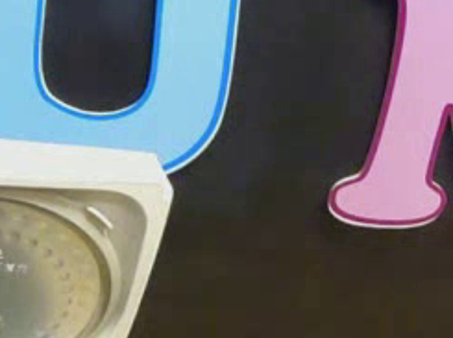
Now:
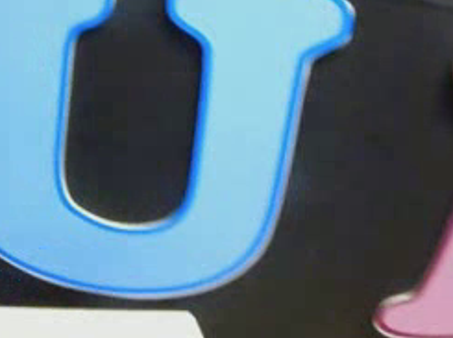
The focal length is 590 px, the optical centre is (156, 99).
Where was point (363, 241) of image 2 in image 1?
[308, 123]
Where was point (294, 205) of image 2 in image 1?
[243, 87]
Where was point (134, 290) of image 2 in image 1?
hidden
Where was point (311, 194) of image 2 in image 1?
[258, 77]
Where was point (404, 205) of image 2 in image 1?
[341, 85]
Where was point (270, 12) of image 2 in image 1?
out of view
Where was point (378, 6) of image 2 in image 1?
out of view
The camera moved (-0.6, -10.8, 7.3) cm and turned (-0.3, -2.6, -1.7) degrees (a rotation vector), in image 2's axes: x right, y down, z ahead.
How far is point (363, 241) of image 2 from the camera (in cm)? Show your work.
Match in image 1: (308, 123)
Lens distortion: too large to triangulate
Estimated depth: about 44.9 cm
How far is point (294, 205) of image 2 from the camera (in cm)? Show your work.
Match in image 1: (243, 87)
Lens distortion: too large to triangulate
Estimated depth: about 45.3 cm
